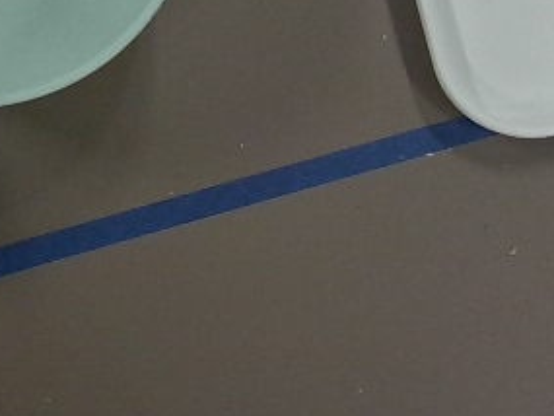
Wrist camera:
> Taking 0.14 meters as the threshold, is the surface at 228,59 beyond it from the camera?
yes
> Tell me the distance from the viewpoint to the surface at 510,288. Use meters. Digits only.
0.33
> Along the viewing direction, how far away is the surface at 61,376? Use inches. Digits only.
12
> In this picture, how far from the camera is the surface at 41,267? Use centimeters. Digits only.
31
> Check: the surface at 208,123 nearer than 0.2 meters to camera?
no
